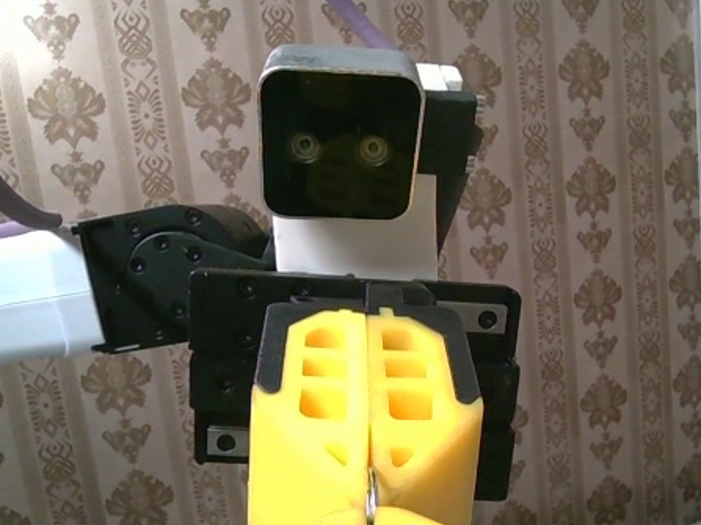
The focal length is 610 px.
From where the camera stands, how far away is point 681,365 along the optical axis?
2.589ft

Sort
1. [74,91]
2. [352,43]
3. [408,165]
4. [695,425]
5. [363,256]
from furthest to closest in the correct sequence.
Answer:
1. [695,425]
2. [352,43]
3. [74,91]
4. [363,256]
5. [408,165]

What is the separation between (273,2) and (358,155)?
525 millimetres

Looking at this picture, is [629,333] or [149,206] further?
[629,333]

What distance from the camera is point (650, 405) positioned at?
782 millimetres

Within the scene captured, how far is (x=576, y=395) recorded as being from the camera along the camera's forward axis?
0.75 metres

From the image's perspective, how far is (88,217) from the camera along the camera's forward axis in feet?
1.97

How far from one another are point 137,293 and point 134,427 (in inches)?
16.85

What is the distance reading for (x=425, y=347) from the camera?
5.82 inches

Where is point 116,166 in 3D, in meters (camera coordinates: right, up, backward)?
(-0.227, 0.092, -0.606)

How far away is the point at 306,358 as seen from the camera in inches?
5.47

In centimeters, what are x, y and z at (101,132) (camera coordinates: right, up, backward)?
(-24.0, 12.4, -60.1)

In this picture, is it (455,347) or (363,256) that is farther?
(363,256)

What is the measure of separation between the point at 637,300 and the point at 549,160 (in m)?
0.22

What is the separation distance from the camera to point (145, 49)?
607 millimetres

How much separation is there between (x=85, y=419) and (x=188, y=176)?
266 millimetres

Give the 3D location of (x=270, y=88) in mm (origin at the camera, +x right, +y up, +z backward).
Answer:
(-20, 44, -160)

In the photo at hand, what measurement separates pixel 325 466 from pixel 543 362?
2.230 feet

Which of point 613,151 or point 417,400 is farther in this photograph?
point 613,151

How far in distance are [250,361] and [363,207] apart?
0.184ft

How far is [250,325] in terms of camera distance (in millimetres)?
179

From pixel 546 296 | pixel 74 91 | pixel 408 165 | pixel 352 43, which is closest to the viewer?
pixel 408 165

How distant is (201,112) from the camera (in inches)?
24.51
